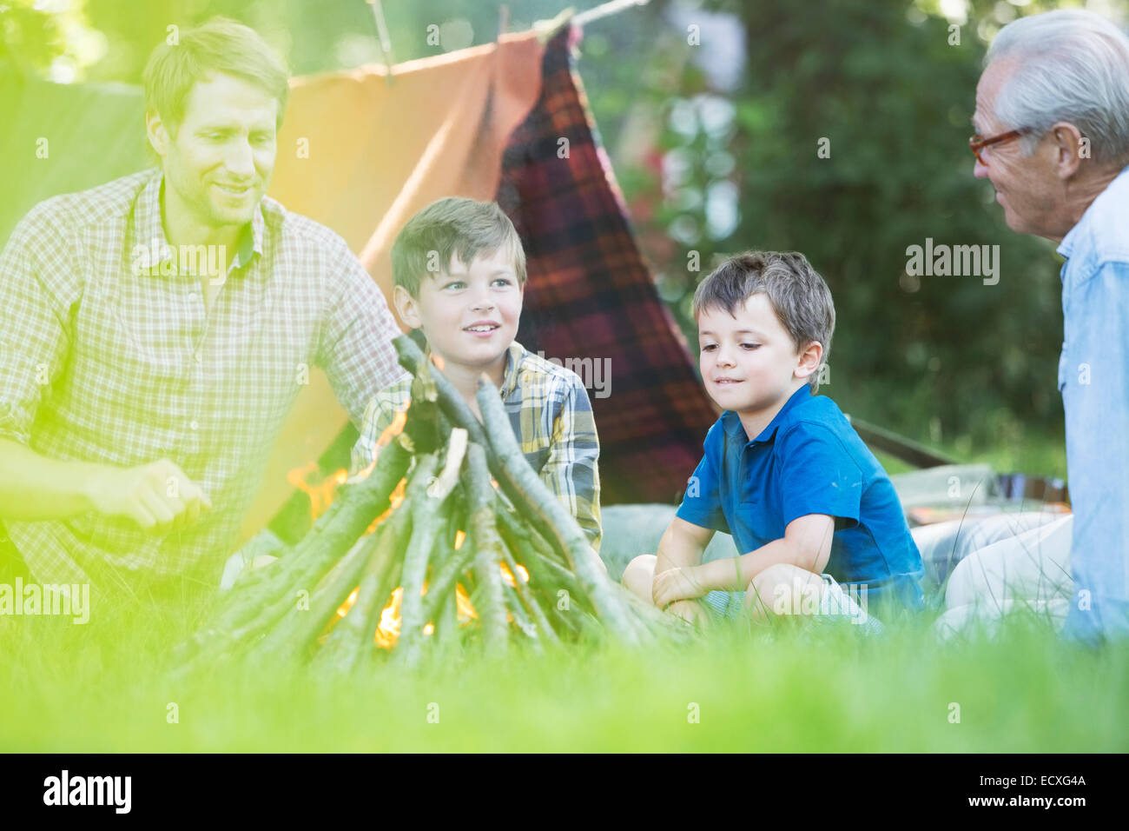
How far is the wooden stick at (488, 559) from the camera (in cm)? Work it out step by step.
Endpoints: (474, 443), (494, 649)
Real span ≈ 23.4 cm
Span in pixels = sqrt((494 - 474)^2 + (649 - 443)^2) = 207 px
Focal length ≈ 3430 px
Distance from the camera = focal length * real span / span in pixels = 3430 * 23.4 / 207 = 387.7 cm
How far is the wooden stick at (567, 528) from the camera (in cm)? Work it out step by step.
Endpoints: (477, 391), (636, 643)
Real span ≈ 34.0 cm
Span in pixels = sqrt((636 - 477)^2 + (643 - 391)^2) = 298 px
Distance from the camera = focal length * real span / span in pixels = 3430 * 34.0 / 298 = 391.3 cm
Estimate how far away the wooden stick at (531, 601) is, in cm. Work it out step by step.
Endpoints: (503, 544), (549, 642)
Real span ≈ 12.3 cm
Span in pixels = sqrt((549 - 503)^2 + (642 - 544)^2) = 108 px
Distance from the camera = focal length * real span / span in pixels = 3430 * 12.3 / 108 = 390.6 cm
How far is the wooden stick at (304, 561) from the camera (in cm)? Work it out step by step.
Endpoints: (186, 667), (411, 459)
Real span ≈ 34.9 cm
Span in pixels = sqrt((411 - 186)^2 + (667 - 459)^2) = 306 px
Distance from the camera = focal length * real span / span in pixels = 3430 * 34.9 / 306 = 391.2 cm
